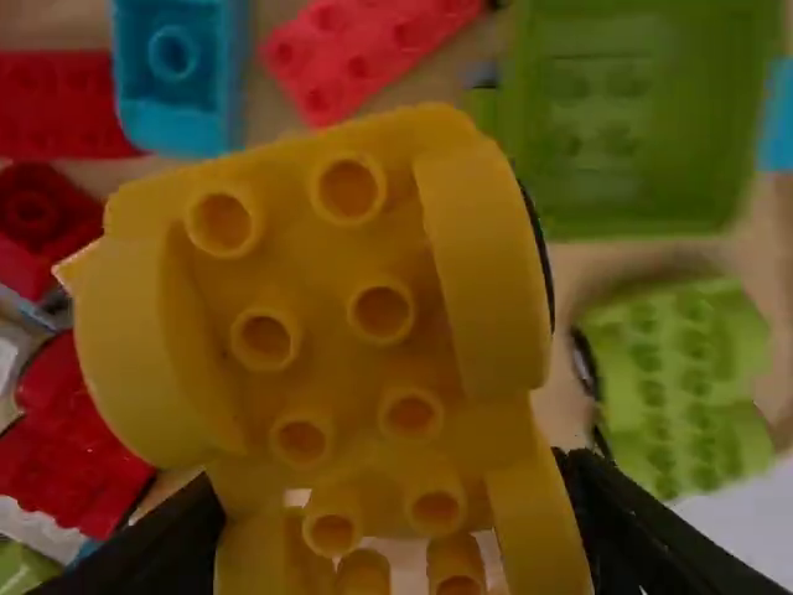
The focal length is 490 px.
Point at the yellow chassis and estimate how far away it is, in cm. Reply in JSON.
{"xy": [332, 265], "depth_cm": 6.4}
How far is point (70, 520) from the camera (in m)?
0.203
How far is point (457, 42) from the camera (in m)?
0.157
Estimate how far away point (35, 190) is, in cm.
17.2
